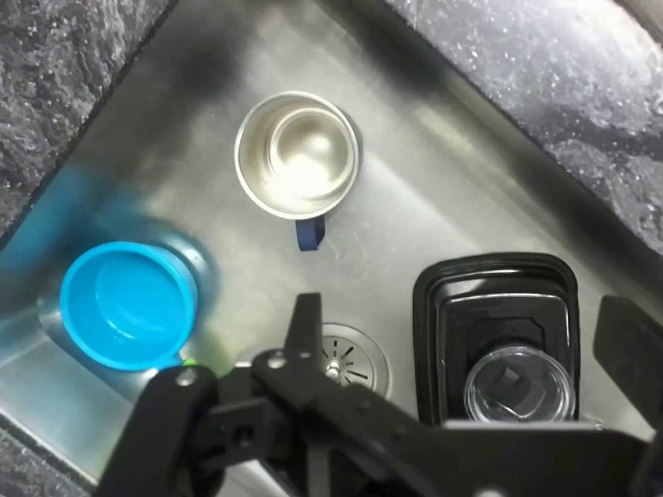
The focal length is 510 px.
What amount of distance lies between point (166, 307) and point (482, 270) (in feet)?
1.000

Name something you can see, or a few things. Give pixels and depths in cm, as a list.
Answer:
- blue mug (297,154): 45.9 cm
- black container (472,320): 42.9 cm
- sink (397,220): 46.6 cm

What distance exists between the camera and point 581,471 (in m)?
0.082

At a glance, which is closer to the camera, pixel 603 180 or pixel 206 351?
pixel 603 180

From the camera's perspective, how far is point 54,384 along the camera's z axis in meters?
0.465

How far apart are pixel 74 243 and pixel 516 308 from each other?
40.4 centimetres

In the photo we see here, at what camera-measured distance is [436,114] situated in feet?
1.435

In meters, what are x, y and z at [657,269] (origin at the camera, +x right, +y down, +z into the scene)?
(0.215, 0.014, 0.319)

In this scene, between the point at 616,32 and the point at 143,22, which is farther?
the point at 143,22

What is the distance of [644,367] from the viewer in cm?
12.9

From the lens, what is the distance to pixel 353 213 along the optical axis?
0.470 m

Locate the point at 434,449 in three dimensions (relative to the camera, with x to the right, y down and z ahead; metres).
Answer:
(0.016, 0.031, 0.078)

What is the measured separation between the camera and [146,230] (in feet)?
1.627

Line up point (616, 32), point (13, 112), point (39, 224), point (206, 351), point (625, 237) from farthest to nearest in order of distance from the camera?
point (206, 351)
point (39, 224)
point (13, 112)
point (625, 237)
point (616, 32)

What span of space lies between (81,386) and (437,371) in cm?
32.8

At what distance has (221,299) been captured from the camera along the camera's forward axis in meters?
0.505

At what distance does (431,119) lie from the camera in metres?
0.439

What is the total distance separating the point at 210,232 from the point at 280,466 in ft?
1.298
